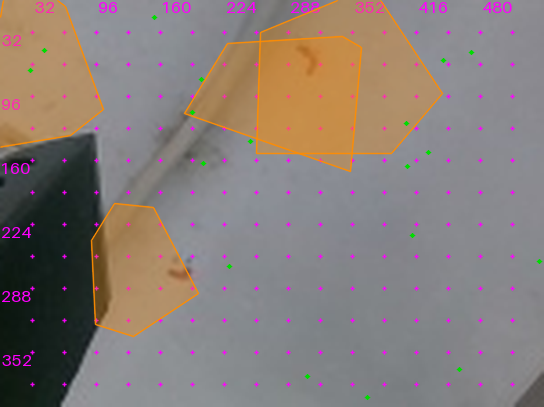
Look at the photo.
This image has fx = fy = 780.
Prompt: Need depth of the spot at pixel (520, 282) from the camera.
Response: around 11.7 inches

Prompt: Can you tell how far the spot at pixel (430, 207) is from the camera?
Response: around 11.3 inches

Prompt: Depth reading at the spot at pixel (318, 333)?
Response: around 12.2 inches

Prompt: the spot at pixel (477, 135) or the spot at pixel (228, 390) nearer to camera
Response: the spot at pixel (477, 135)

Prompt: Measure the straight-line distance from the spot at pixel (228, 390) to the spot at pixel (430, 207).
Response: around 4.4 inches

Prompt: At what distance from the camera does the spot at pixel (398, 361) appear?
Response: around 12.3 inches

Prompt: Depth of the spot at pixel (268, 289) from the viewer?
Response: around 12.0 inches

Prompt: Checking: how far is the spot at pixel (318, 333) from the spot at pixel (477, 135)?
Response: around 3.9 inches

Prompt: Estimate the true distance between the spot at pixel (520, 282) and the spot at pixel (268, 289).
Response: around 3.8 inches

